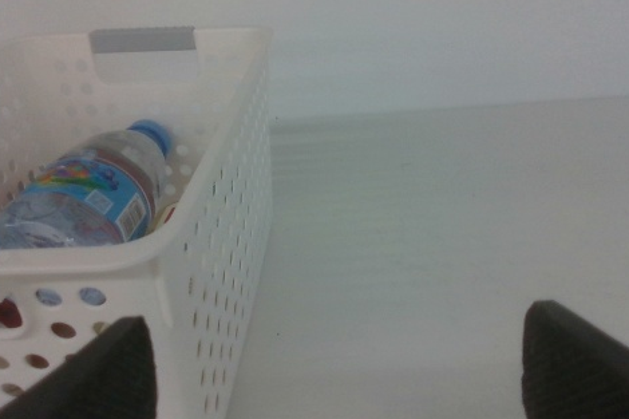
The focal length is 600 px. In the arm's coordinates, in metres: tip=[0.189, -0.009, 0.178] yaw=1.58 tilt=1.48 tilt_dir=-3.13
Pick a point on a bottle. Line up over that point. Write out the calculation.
Bottle: pixel (86, 205)
Where the gripper would land: below the picture
Error right in the picture ≈ -0.130 m
Error up in the picture ≈ 0.188 m
Picture right, in the arm's axes = (cos(yaw), sin(yaw)) = (cos(1.58), sin(1.58)) = (-0.009, 1.000)
Picture up, in the arm's axes = (-sin(yaw), cos(yaw)) = (-1.000, -0.009)
Move = error right × picture right + error up × picture up = -0.130 × (-0.009, 1.000) + 0.188 × (-1.000, -0.009) = (-0.187, -0.132) m
New position = tip + move = (0.189, -0.009) + (-0.187, -0.132) = (0.002, -0.141) m
Length of the move = √((-0.187)² + (-0.132)²) = 0.229 m
Already lined up (within 0.02 m)? 0.229 ≥ 0.02, so no
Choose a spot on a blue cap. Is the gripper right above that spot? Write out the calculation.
Blue cap: pixel (147, 127)
Where the gripper would land: below the picture
Error right in the picture ≈ -0.134 m
Error up in the picture ≈ 0.324 m
Picture right, in the arm's axes = (cos(yaw), sin(yaw)) = (cos(1.58), sin(1.58)) = (-0.009, 1.000)
Picture up, in the arm's axes = (-sin(yaw), cos(yaw)) = (-1.000, -0.009)
Move = error right × picture right + error up × picture up = -0.134 × (-0.009, 1.000) + 0.324 × (-1.000, -0.009) = (-0.323, -0.137) m
New position = tip + move = (0.189, -0.009) + (-0.323, -0.137) = (-0.134, -0.146) m
Length of the move = √((-0.323)² + (-0.137)²) = 0.351 m
Lined up (within 0.02 m)? 0.351 ≥ 0.02, so no
